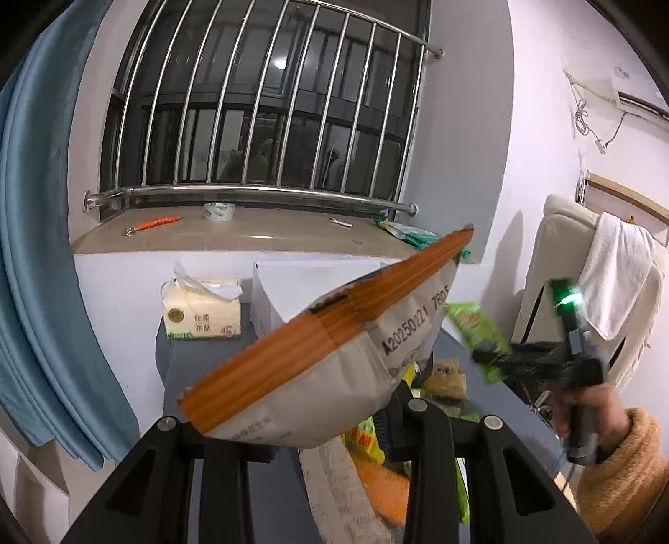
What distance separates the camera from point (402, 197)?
115.1cm

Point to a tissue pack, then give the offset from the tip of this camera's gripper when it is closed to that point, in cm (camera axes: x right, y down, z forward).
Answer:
(201, 310), offset (-20.2, -0.2, 24.0)

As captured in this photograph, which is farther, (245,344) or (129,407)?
(129,407)

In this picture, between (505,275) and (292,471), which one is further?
(505,275)

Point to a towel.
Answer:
(615, 285)

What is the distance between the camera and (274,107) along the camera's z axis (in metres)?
0.761

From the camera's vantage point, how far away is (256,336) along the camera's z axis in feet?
1.433

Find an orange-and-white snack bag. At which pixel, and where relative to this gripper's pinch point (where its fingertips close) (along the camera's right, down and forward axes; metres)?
[326,356], offset (0.000, -0.020, -0.076)

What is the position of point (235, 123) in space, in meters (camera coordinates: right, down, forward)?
(-0.335, -0.590, 0.731)

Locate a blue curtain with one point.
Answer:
(38,272)

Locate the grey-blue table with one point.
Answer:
(201,373)

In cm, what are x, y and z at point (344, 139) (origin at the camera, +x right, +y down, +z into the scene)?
(6.0, -59.5, 89.9)

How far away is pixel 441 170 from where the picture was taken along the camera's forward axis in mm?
904

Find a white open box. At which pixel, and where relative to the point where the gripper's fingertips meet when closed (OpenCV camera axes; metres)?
(293, 293), offset (-0.069, -0.027, 0.357)

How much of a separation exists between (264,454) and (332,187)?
1.007m

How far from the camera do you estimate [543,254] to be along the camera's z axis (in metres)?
0.604

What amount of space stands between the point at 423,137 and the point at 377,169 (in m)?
0.279

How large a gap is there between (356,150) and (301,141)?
234mm

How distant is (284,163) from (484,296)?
908 mm

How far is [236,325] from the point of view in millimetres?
406

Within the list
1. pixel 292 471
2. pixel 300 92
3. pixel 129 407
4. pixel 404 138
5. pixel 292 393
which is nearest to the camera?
pixel 292 393

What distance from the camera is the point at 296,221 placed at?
81.0cm

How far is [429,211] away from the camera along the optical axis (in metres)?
0.997
